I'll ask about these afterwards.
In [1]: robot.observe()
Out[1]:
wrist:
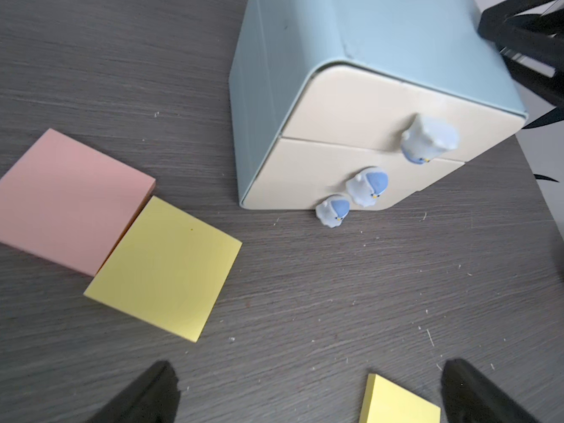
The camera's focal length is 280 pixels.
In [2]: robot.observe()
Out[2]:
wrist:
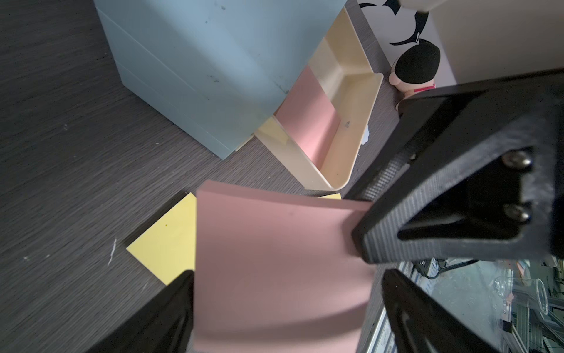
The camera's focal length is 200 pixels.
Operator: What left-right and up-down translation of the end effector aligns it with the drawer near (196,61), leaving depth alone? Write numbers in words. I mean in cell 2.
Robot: Six centimetres to the left, then nine centimetres up
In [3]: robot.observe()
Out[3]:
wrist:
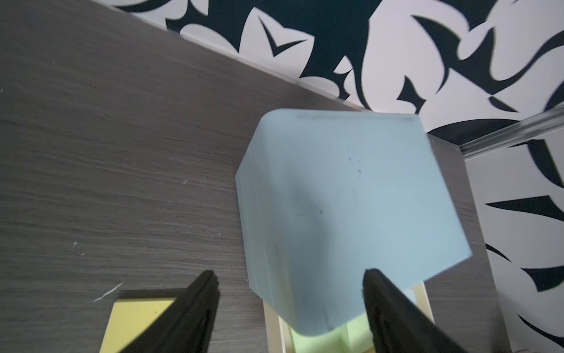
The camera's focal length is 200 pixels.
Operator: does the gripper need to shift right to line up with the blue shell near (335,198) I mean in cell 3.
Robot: Yes
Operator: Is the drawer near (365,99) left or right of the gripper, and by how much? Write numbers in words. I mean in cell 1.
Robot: Three centimetres to the right
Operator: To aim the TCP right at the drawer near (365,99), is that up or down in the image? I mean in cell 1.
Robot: Up
